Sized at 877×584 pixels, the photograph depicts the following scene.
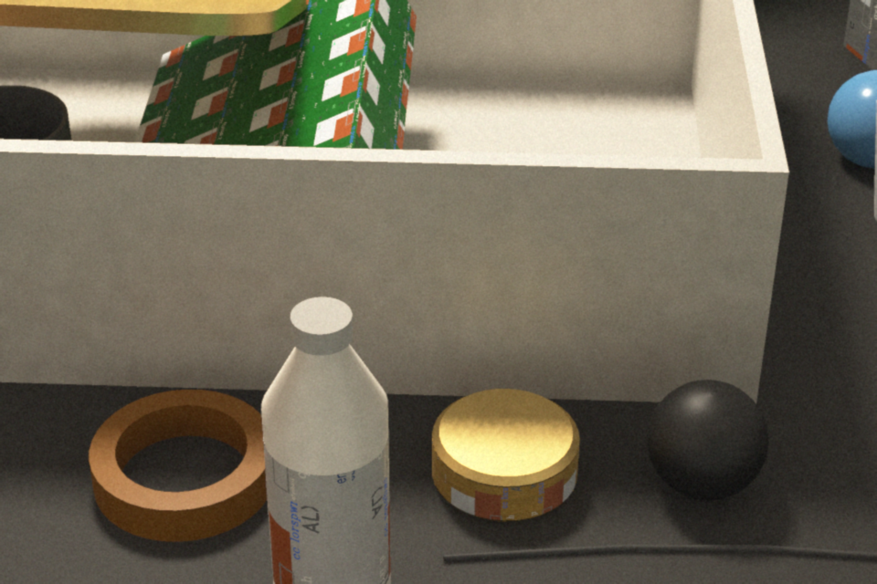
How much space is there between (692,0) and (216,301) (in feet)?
1.627

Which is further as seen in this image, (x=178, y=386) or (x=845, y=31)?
(x=845, y=31)

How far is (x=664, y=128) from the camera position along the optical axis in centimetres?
138.6

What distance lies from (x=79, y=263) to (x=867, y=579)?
488mm

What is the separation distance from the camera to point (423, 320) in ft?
3.611

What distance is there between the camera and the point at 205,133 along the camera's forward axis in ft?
4.031

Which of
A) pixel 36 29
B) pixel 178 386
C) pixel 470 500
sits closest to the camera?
pixel 470 500

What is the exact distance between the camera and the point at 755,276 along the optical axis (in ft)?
3.516

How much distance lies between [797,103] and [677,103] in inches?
3.73

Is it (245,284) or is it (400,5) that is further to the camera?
(400,5)

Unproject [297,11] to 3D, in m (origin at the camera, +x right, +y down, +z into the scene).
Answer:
(-0.096, -0.191, 1.243)

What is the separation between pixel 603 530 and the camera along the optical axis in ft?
3.408

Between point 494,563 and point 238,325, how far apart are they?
220mm

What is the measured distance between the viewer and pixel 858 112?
130.6cm

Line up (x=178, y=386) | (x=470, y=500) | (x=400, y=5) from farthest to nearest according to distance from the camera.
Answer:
(x=400, y=5)
(x=178, y=386)
(x=470, y=500)

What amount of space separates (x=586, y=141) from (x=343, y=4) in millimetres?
216

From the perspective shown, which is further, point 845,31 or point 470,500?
point 845,31

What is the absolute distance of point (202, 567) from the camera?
101.4 cm

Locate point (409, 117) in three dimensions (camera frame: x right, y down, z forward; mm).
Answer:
(-22, -133, 1397)

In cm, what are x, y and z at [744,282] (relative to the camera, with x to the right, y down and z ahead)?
(18.0, -0.6, 107.4)

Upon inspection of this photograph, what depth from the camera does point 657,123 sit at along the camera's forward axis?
139.2 centimetres

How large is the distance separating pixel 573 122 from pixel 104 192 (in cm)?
45.3

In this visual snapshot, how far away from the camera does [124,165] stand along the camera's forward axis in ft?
3.423
